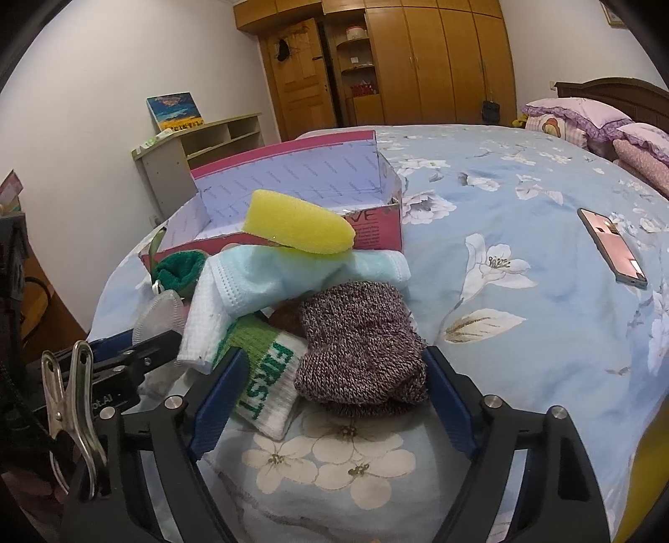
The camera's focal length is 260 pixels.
> Camera-to-point at [454, 367] range? Tell me briefly.
Approximately 0.125 m.
> How far does the point at [209, 389] lie from the point of view of this shot? Tell me briefly.
0.077 m, roughly.
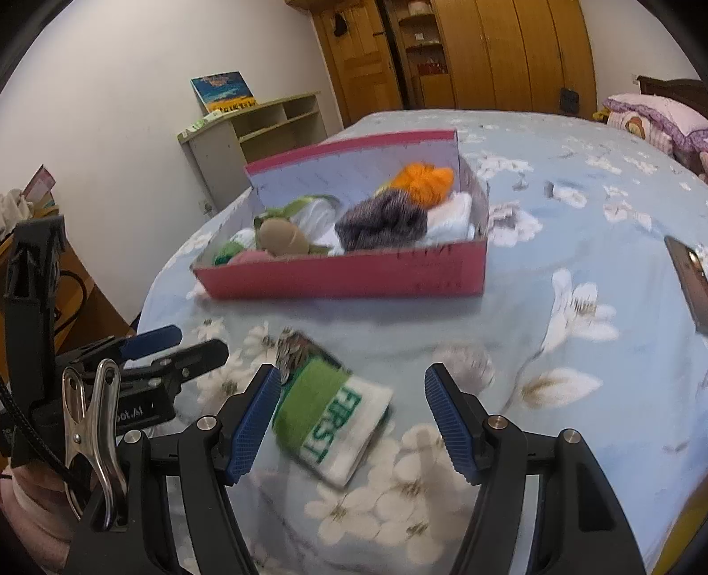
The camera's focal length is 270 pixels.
> Camera-to-point at [351, 95] range? Tell me briefly.
Approximately 2.833 m.
> How far does the point at [555, 350] lie from the point of view of this shot? Tell me briefly.
0.137 m, roughly.
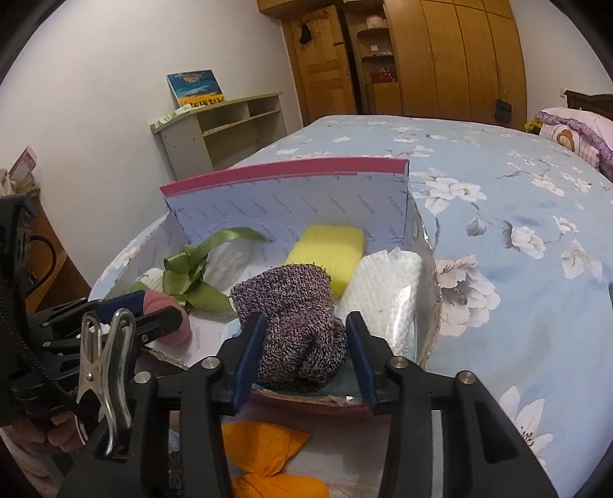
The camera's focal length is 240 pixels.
> Camera-to-point at [233, 105] range? Tell me briefly.
Approximately 1.413 m.
> How far does the point at [356, 185] lie from the point of view of this shot? Tell me briefly.
0.189 m, roughly.
